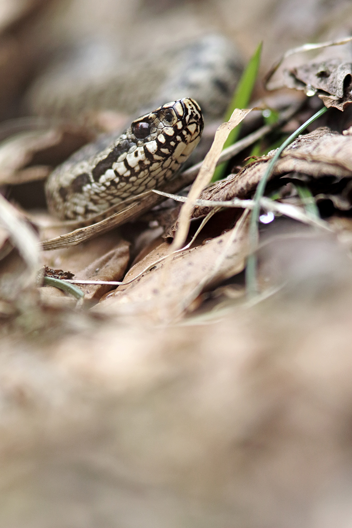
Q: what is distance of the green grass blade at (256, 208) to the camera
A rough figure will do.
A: In this image, the depth of the green grass blade at (256, 208) is roughly 12 centimeters.
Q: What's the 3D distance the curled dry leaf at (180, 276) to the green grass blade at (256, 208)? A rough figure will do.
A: The actual distance between the curled dry leaf at (180, 276) and the green grass blade at (256, 208) is close to 2 centimeters.
